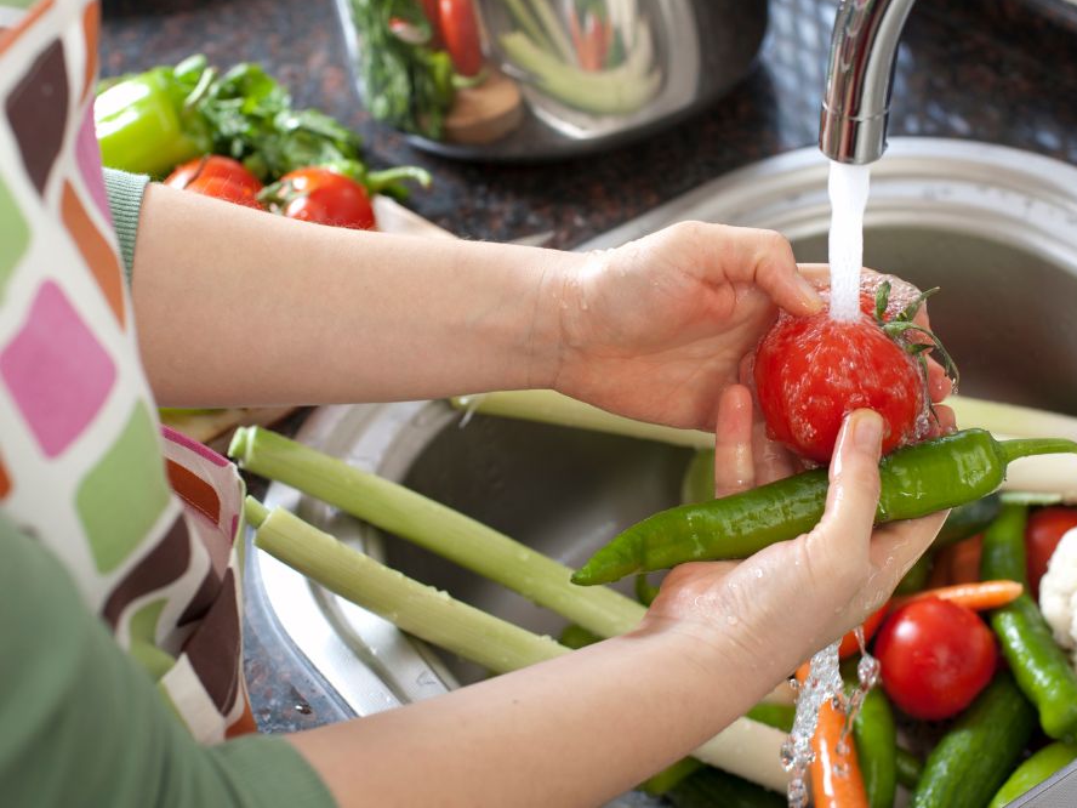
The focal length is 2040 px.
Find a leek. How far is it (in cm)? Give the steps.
Position in the image: (471, 629)
Edges: (249, 523), (784, 774)
Size in pixels = √((784 - 249)² + (774 - 523)²) = 591 px
Physical size ≈ 26.8 cm
Depth = focal length · physical size / size in pixels = 2040 · 26.8 / 591 = 92.5 cm
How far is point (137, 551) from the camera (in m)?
0.633
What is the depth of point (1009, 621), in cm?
96.5
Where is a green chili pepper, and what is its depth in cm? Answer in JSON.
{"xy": [805, 502], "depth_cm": 83.5}
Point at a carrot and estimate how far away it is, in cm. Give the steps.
Position in the image: (970, 595)
Edges: (892, 601), (1023, 591)
Size in pixels = √((1023 - 892)² + (601 - 591)²) = 131 px
Physical size ≈ 6.3 cm
Depth = focal length · physical size / size in pixels = 2040 · 6.3 / 131 = 98.1 cm
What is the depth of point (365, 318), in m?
0.843
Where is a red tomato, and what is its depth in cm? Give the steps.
Position in the image: (836, 382)
Edges: (754, 369), (927, 398)
Size in pixels = √((927 - 754)² + (398 - 369)²) = 175 px
Physical size ≈ 7.1 cm
Depth = focal length · physical size / size in pixels = 2040 · 7.1 / 175 = 82.8 cm
